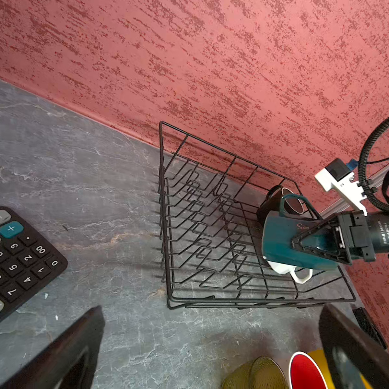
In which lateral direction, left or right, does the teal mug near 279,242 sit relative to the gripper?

right

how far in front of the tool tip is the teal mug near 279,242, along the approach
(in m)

0.222 metres

